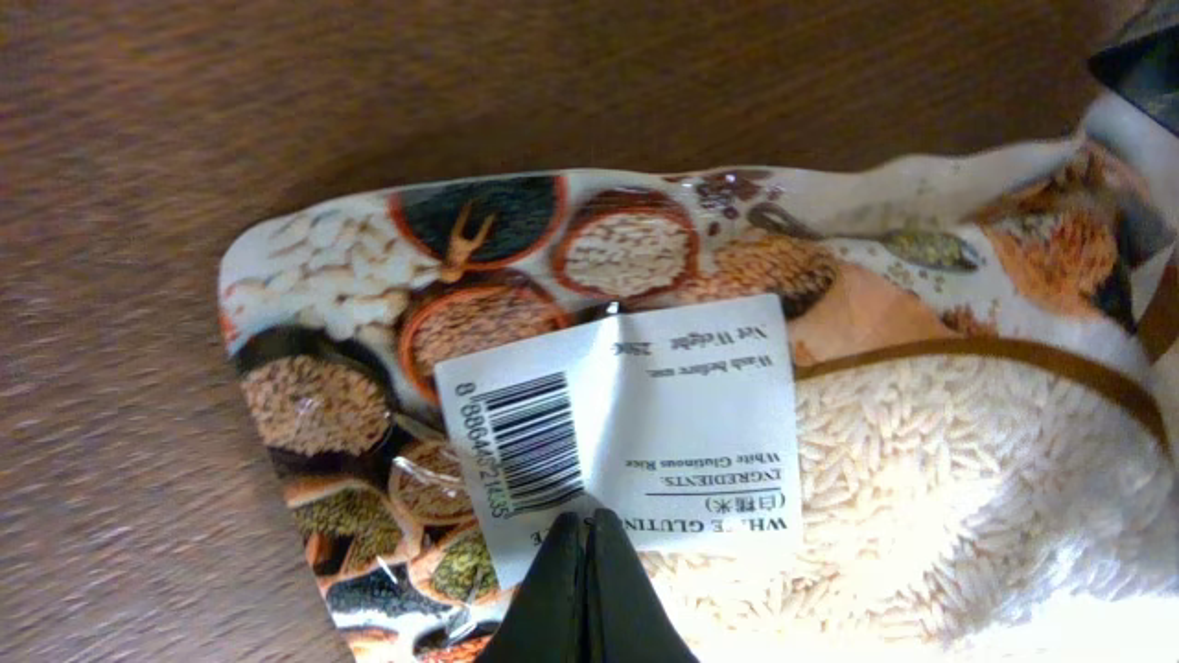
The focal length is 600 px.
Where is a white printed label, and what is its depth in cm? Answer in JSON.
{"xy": [623, 413], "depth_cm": 8.8}
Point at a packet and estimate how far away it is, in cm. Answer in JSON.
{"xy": [968, 275], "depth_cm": 8.9}
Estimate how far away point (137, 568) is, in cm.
8.4
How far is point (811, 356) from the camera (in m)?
0.09
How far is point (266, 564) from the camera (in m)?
0.09
